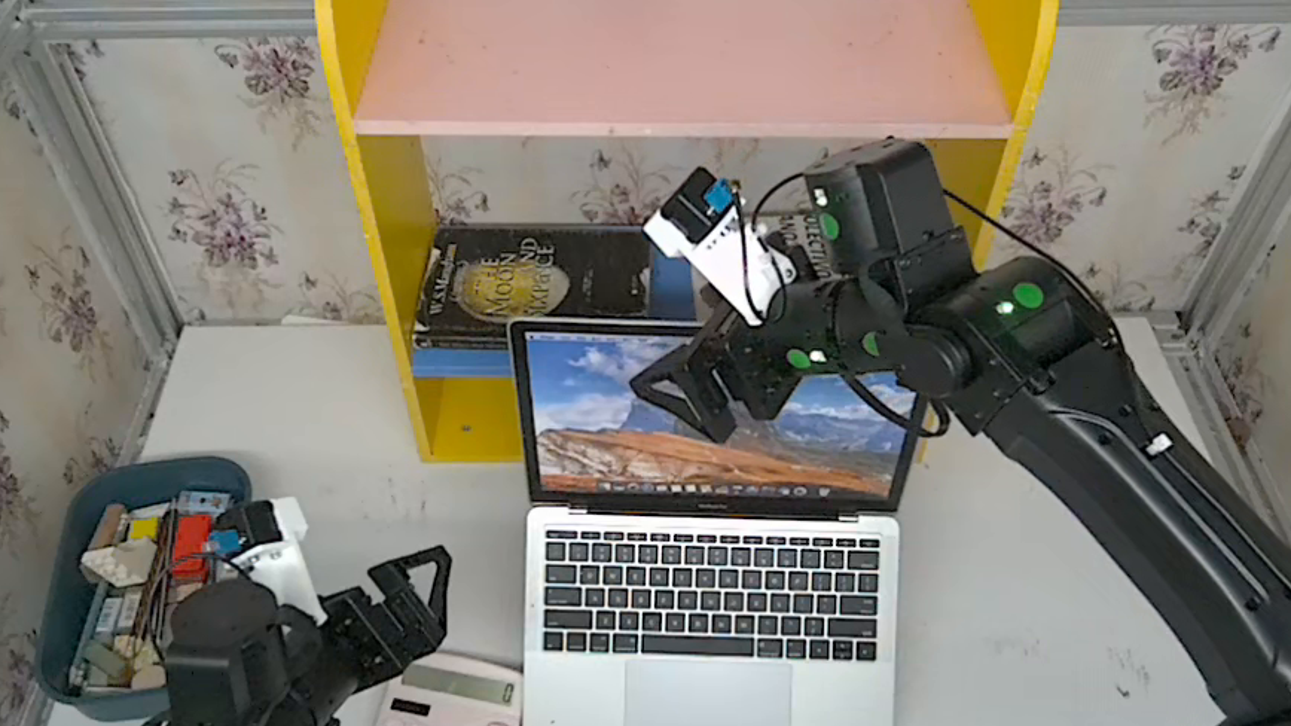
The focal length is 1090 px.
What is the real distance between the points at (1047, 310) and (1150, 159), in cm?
70.8
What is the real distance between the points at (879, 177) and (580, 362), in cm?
28.4
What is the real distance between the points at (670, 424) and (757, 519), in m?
0.123
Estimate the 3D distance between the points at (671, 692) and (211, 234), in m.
0.715
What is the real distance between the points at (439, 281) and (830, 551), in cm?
45.0
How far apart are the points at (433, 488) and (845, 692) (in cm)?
45.3
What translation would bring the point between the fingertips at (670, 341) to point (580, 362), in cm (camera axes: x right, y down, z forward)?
-6.3, 1.3, 2.2
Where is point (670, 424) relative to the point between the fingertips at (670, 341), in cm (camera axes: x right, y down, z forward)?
0.1, 5.7, 7.0
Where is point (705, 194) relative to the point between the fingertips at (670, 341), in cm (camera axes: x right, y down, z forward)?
1.8, -7.6, -12.1
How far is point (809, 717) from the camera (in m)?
0.888
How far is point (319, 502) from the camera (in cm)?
107.3
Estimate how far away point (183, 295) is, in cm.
123.6
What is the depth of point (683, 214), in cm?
62.4
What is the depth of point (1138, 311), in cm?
128.2
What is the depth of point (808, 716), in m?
0.888
